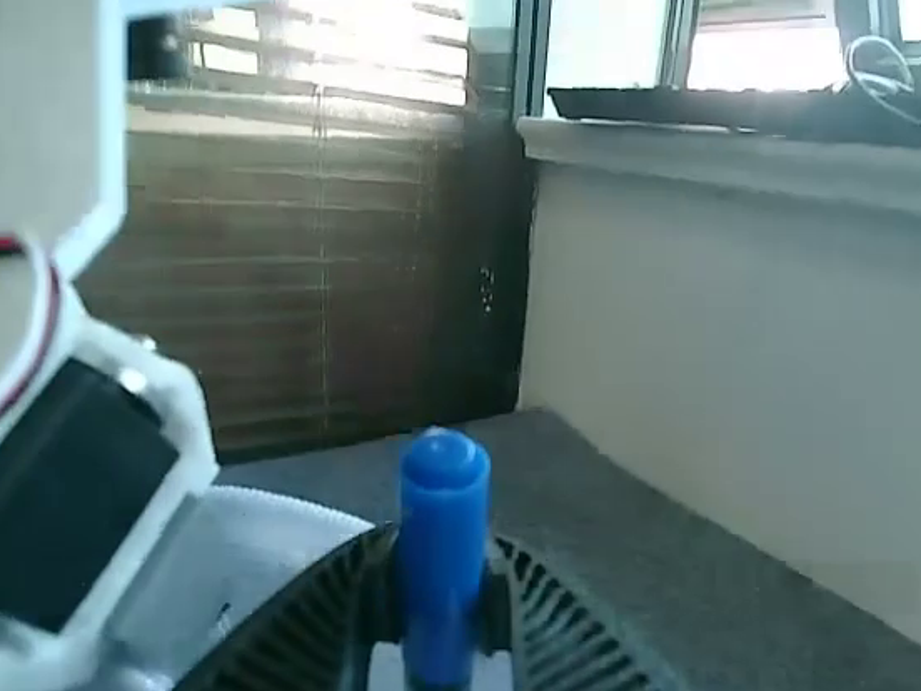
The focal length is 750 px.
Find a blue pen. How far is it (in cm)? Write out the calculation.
Pixel: (444, 476)
Edge pixels: (401, 601), (475, 606)
Apparent size = sqrt((475 - 401)**2 + (606 - 601)**2) = 74 px
Actual size ~ 1.1 cm
Depth = focal length * actual size / apparent size = 750 * 1.1 / 74 = 11.1 cm
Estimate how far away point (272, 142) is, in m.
0.528
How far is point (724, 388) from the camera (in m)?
0.513
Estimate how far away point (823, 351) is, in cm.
44.8
